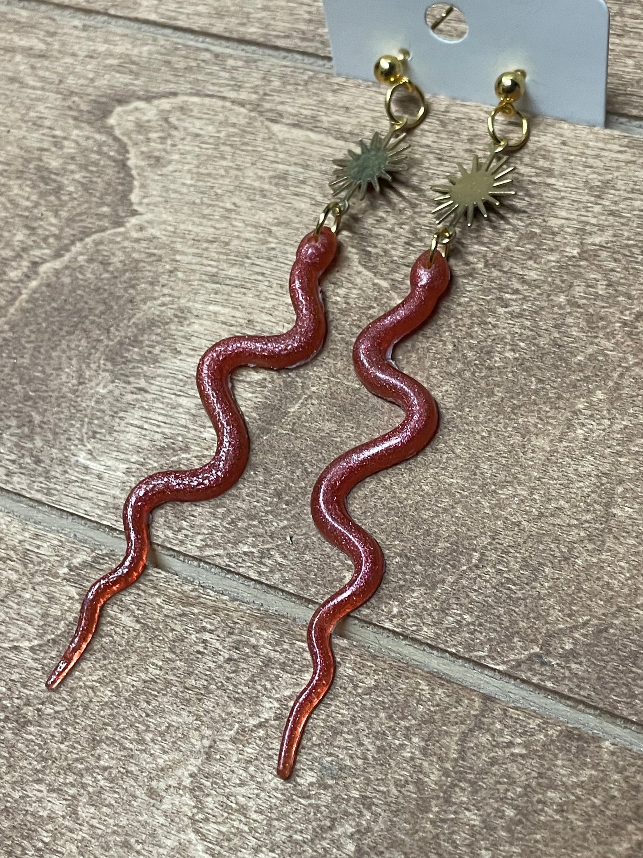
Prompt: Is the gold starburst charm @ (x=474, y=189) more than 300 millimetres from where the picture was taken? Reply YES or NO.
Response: NO

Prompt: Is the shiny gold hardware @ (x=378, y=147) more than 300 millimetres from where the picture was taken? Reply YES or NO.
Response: NO

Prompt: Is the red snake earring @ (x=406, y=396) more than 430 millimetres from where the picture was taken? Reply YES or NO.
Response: NO

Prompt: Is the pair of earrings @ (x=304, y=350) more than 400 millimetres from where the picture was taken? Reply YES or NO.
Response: NO

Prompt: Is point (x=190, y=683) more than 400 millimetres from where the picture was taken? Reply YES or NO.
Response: NO

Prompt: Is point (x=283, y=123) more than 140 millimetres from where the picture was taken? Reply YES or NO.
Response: YES

